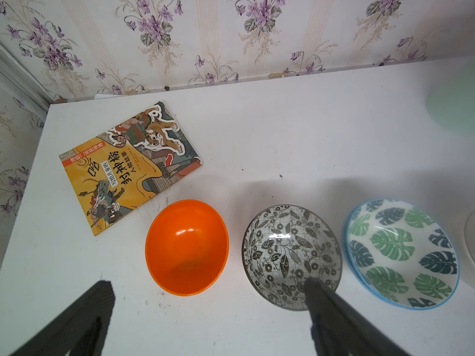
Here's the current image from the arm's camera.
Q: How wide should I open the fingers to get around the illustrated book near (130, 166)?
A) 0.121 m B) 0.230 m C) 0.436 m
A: B
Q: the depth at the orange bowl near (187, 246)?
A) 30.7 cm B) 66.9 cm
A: A
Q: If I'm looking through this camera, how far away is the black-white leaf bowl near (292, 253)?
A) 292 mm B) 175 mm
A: A
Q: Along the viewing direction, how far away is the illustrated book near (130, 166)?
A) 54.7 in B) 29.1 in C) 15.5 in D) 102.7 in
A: C
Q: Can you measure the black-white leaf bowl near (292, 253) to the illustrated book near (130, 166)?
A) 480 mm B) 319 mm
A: B
